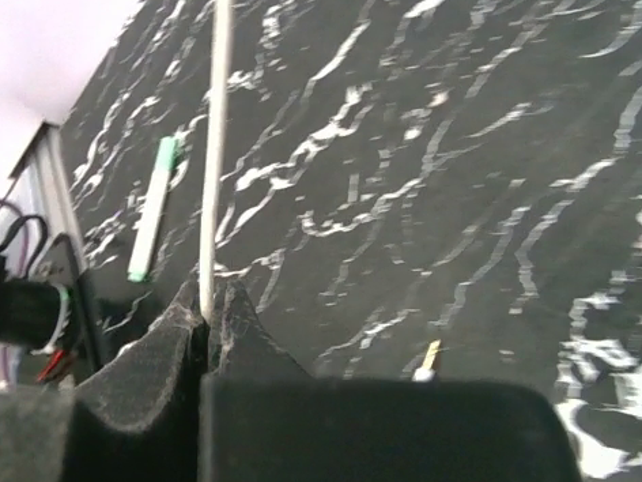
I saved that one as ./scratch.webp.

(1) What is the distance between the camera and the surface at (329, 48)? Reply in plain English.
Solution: Seen from the camera, the surface at (329, 48) lies at a depth of 0.395 m.
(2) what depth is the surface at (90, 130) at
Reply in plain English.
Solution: In camera coordinates, the surface at (90, 130) has a depth of 0.621 m.
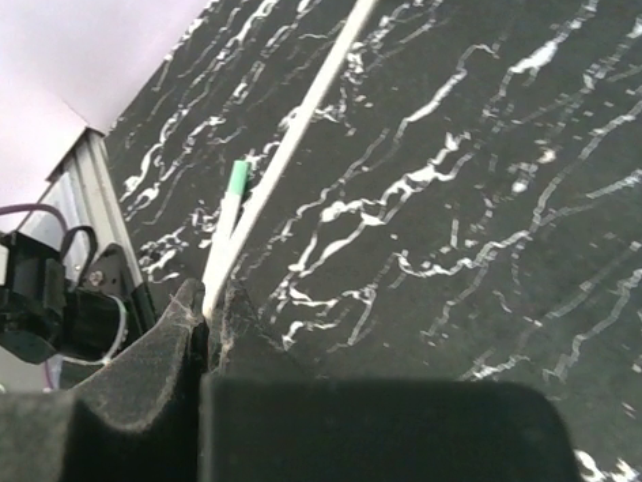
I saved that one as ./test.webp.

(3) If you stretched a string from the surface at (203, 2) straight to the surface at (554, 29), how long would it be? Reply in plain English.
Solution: Taking depth into account, the surface at (203, 2) and the surface at (554, 29) are 0.418 m apart.
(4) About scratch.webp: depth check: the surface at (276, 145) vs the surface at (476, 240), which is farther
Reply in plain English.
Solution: Of the surface at (276, 145) and the surface at (476, 240), the one sitting further away is the surface at (276, 145).
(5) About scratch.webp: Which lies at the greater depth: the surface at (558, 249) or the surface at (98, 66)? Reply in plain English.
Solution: Between the surface at (98, 66) and the surface at (558, 249), the one that lies farther from the camera is the surface at (98, 66).
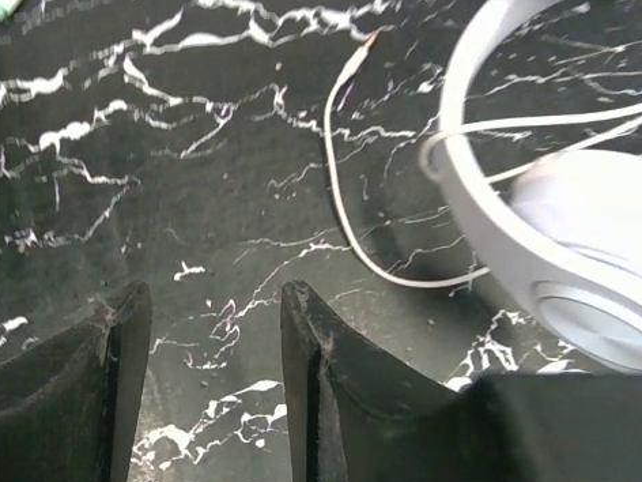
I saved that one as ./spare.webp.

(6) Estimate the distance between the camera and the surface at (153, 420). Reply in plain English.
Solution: The photo places the surface at (153, 420) at a depth of 0.283 m.
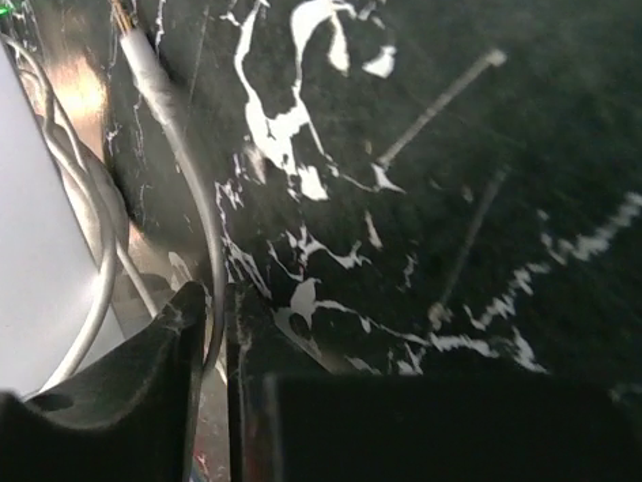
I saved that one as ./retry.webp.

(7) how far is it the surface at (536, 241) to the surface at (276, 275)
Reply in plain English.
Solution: The surface at (276, 275) lies at a distance from the surface at (536, 241) of about 0.072 m.
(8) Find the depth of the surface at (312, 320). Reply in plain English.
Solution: The depth at the surface at (312, 320) is 0.122 m.
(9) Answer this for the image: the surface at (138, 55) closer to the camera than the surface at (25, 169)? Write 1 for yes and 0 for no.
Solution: 0
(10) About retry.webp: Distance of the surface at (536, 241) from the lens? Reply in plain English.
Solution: The depth of the surface at (536, 241) is 0.065 m.
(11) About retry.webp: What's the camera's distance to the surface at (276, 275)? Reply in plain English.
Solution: The distance between the lens and the surface at (276, 275) is 0.129 m.
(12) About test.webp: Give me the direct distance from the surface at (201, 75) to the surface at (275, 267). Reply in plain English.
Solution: The distance of the surface at (201, 75) from the surface at (275, 267) is about 0.265 m.
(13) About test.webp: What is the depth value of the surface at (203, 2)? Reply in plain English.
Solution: From the lens, the surface at (203, 2) is about 0.655 m away.
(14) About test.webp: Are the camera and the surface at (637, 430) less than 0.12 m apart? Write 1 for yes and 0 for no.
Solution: 0
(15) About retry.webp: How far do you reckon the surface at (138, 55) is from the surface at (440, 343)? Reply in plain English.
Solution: The vector from the surface at (138, 55) to the surface at (440, 343) has a length of 0.096 m.
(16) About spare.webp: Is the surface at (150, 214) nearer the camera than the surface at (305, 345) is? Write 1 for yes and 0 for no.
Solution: 0
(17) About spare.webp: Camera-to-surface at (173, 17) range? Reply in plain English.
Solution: The depth at the surface at (173, 17) is 0.328 m.
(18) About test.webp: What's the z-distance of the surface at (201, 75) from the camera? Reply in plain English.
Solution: The range from the camera to the surface at (201, 75) is 0.604 m.
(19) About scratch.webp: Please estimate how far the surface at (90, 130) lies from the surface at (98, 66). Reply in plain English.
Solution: Straight-line distance, the surface at (90, 130) to the surface at (98, 66): 0.093 m.
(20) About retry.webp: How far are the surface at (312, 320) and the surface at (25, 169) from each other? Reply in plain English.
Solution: From the surface at (312, 320) to the surface at (25, 169) it is 0.063 m.
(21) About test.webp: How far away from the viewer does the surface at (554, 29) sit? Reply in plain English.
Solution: From the lens, the surface at (554, 29) is about 0.375 m away.
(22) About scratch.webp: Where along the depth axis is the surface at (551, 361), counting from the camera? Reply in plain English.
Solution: The surface at (551, 361) lies at roughly 0.249 m from the camera.
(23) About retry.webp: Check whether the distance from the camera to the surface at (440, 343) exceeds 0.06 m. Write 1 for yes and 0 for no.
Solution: 1
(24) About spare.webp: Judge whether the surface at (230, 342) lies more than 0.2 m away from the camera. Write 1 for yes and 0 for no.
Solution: 1
